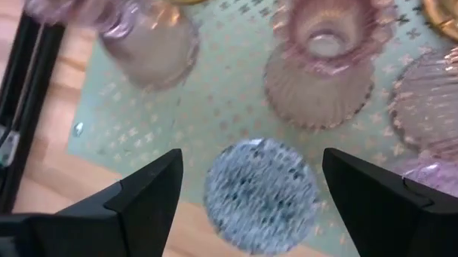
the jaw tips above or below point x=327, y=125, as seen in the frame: below
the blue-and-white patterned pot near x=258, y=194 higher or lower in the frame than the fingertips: lower
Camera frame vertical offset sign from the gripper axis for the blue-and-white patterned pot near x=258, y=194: down
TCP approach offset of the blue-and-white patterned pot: 1 centimeter
